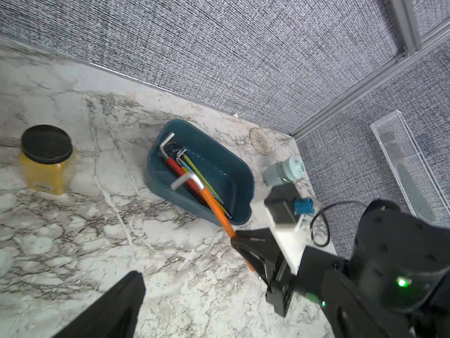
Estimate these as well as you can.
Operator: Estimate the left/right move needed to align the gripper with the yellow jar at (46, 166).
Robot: 211mm to the left
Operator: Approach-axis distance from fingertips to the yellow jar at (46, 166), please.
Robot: 133mm
